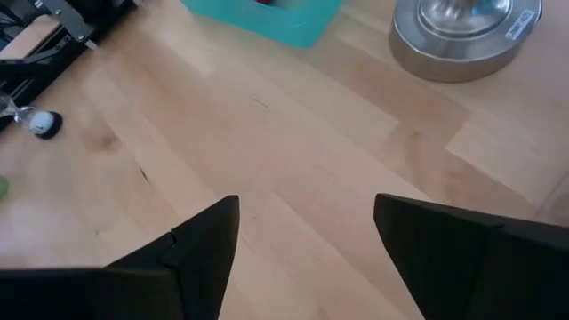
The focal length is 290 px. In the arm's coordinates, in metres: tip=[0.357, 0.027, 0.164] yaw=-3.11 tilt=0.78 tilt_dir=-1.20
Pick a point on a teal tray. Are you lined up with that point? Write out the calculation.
Teal tray: at (266, 16)
Going straight down, the gripper lands at: (354, 244)
Error right in the image: about -0.075 m
Error up in the image: about 0.251 m
Image right, in the arm's axes = (cos(yaw), sin(yaw)) = (cos(-3.11), sin(-3.11)) = (-1.000, -0.032)
Image up, in the arm's axes = (-sin(yaw), cos(yaw)) = (0.032, -1.000)
Move = error right * image right + error up * image up = -0.075 * (-1.000, -0.032) + 0.251 * (0.032, -1.000) = (0.083, -0.249) m
New position = tip + move = (0.357, 0.027) + (0.083, -0.249) = (0.440, -0.222) m
Length of the move = sqrt(0.083^2 + (-0.249)^2) = 0.262 m
Lined up (within 0.02 m)? 0.262 >= 0.02, so no
